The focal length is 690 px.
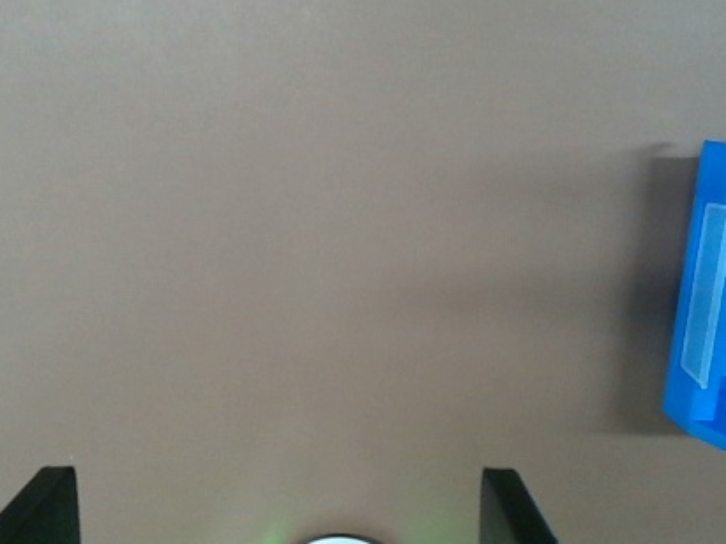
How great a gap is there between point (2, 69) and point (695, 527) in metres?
0.796

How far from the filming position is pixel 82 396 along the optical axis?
0.686 meters

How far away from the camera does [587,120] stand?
0.595 metres

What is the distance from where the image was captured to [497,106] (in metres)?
0.593

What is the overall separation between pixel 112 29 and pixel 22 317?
0.972ft

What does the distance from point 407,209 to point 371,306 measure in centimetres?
9.8

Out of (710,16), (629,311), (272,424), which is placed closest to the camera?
(710,16)

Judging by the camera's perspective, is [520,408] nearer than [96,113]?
No

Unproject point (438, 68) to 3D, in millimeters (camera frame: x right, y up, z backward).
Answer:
(64, 175, -586)

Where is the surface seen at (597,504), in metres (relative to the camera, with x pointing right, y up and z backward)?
(0.233, -0.231, -0.700)

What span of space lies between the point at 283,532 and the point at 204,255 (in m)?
0.309

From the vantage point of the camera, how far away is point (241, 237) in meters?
0.633

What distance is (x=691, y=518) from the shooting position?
0.700 m

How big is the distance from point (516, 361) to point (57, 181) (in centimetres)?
46.5

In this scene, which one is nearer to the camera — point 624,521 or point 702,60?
point 702,60

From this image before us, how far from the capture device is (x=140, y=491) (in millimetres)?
715

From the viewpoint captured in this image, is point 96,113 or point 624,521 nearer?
point 96,113

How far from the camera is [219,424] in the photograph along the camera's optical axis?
689 mm

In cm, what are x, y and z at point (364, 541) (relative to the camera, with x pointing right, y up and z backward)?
(0.1, -27.9, -71.7)

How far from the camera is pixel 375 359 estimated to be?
66.3cm

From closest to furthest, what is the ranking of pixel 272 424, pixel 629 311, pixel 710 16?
pixel 710 16 < pixel 629 311 < pixel 272 424

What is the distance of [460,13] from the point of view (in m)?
0.573

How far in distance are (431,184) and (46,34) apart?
1.210 feet
